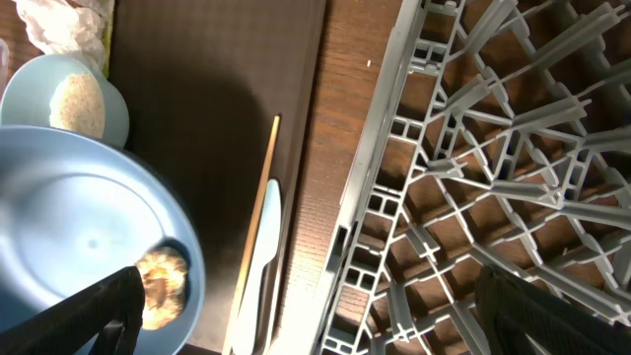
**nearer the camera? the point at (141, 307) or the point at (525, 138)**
The point at (141, 307).

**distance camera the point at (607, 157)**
Around 24.6 centimetres.

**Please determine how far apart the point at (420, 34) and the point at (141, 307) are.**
Around 27.8 centimetres.

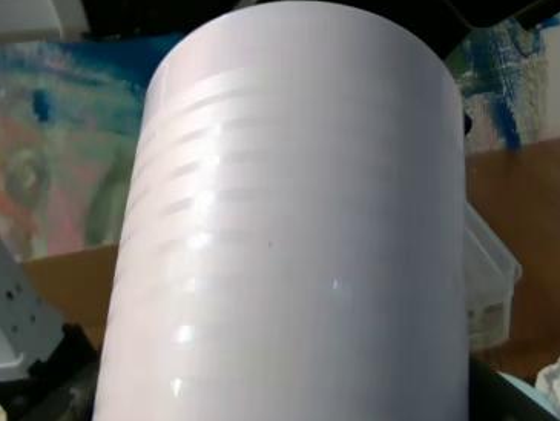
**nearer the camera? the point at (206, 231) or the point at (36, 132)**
The point at (206, 231).

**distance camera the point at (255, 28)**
Around 8.7 centimetres.

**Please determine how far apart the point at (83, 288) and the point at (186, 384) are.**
Around 95.1 centimetres.

